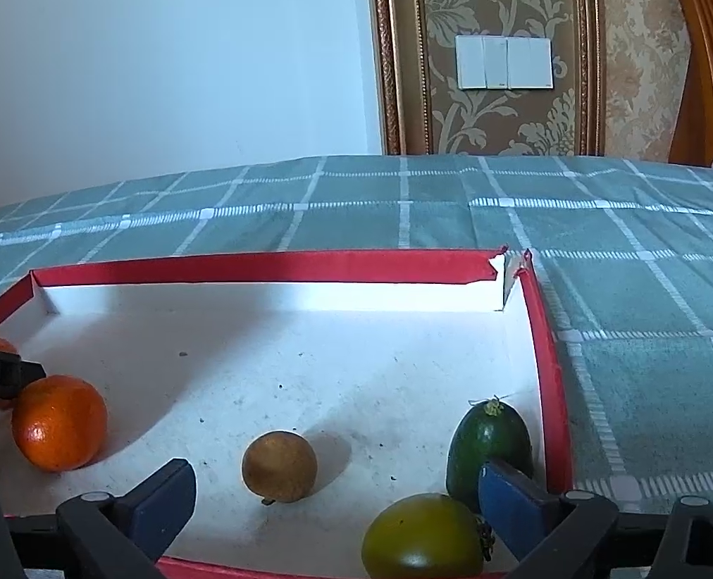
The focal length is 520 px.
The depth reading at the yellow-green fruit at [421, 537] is 13 centimetres.
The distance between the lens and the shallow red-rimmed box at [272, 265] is 30 centimetres.
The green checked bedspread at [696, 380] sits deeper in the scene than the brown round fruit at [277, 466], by 5 centimetres.
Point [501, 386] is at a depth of 23 centimetres.
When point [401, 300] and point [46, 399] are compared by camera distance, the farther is point [401, 300].
